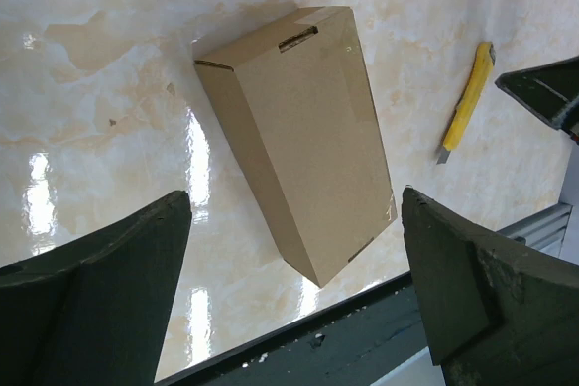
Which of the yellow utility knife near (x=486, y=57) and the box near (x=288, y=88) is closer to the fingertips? the box
